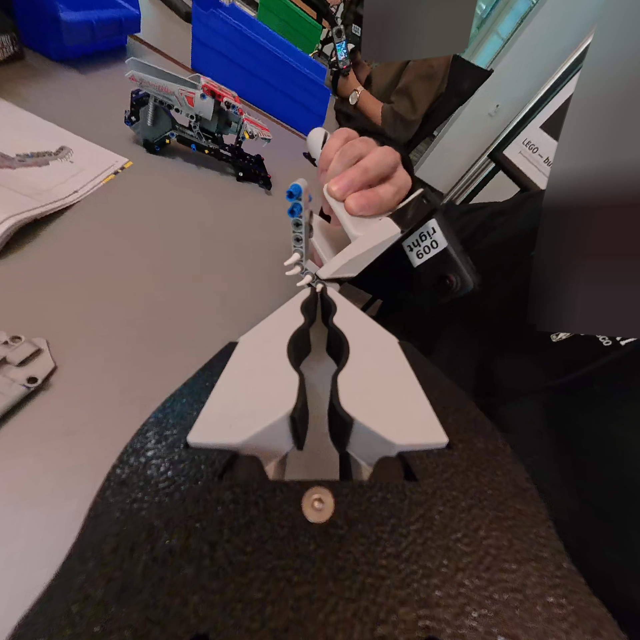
Please report the distance between the lens and the person at <381, 97>. Use millimetres. Format: JSON Answer: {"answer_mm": 989}
does the grey lego beam at <298, 230> sit further than 80 mm away from the lens
Format: JSON Answer: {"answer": true}
Range to point <196, 79>? Use millimetres. Format: JSON Answer: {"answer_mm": 324}
Tell me how far it is between the person at <381, 97> and point <273, 61>. Use millimetres. Format: JSON Answer: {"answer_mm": 639}
In terms of distance to the camera, which is greater: the open instruction booklet at <41, 173> or the partly built lego model at <197, 117>? Format: JSON Answer: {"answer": "partly built lego model"}
Could you estimate how far point <514, 410> is from the camera? Use millimetres. Format: JSON Answer: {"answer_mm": 233}
How far away does point <268, 281> sit from the point where this was shot? Use millimetres. Format: JSON Answer: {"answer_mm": 312}
Judging from the image, how far is the partly built lego model at <197, 117> from the grey lego beam at <298, 230>? Use millimetres. Format: JSON Answer: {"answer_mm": 314}
